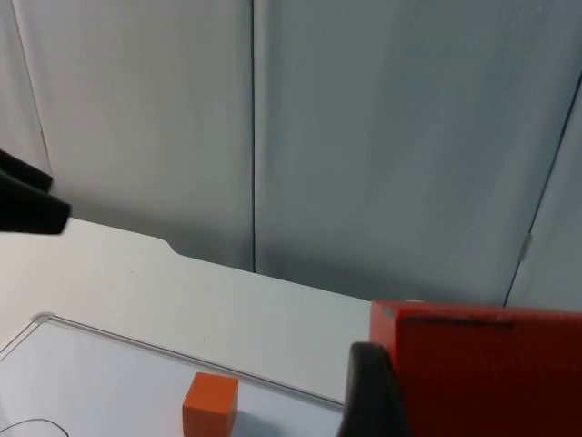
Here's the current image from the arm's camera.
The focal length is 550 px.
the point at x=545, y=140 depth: 668 millimetres.
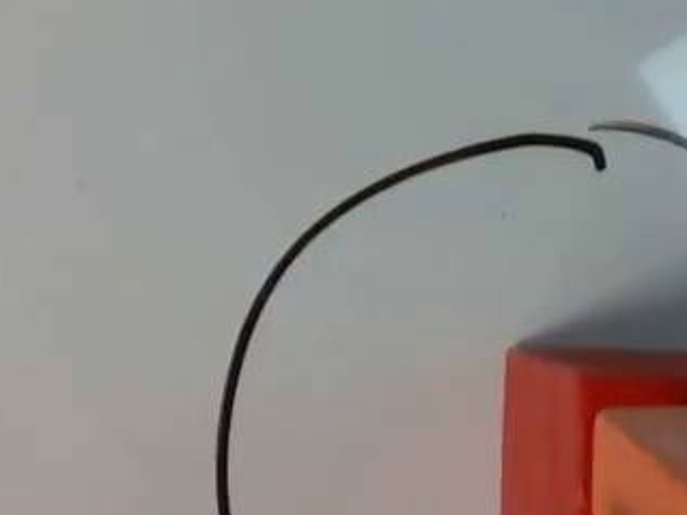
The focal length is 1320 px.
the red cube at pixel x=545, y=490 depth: 161 millimetres.
